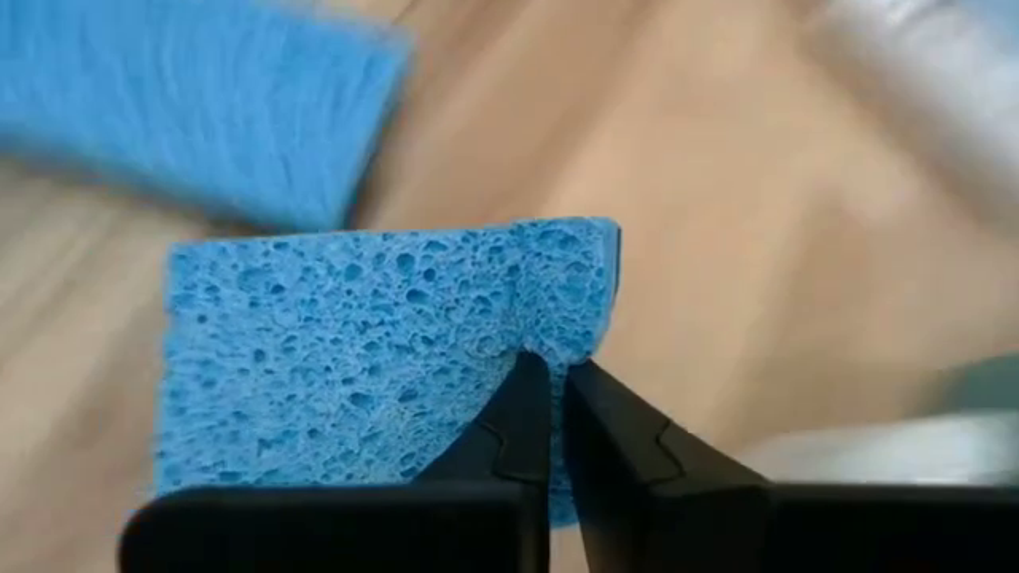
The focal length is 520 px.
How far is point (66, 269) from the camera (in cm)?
13.0
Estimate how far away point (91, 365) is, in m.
0.127
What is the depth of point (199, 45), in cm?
13.5
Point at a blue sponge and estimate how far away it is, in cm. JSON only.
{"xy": [384, 358], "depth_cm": 11.0}
